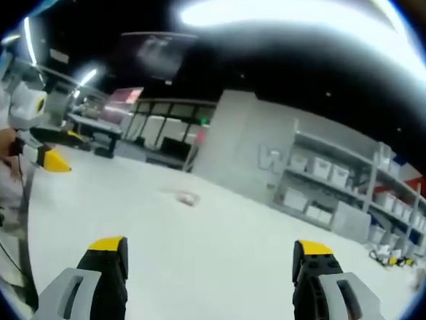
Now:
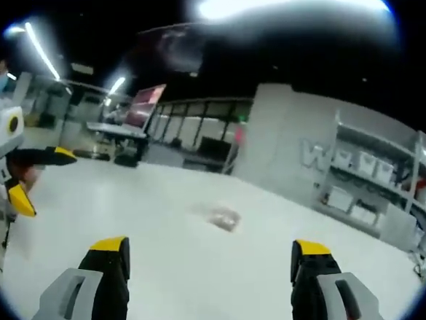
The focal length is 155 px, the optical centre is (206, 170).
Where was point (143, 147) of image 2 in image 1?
[114, 142]
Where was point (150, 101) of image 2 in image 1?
[127, 101]
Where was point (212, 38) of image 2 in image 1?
[189, 51]
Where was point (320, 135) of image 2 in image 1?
[277, 141]
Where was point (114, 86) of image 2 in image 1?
[85, 78]
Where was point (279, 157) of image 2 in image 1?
[237, 159]
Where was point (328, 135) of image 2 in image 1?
[285, 142]
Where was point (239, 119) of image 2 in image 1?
[202, 122]
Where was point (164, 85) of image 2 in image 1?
[142, 88]
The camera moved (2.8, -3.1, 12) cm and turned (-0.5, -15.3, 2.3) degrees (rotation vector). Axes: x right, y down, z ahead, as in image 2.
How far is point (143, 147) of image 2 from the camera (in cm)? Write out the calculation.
In image 1: (114, 142)
Lens distortion: too large to triangulate
Estimated depth ~ 80.2 cm
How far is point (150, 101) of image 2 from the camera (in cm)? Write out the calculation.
In image 1: (127, 101)
Lens distortion: too large to triangulate
Estimated depth ~ 63.4 cm
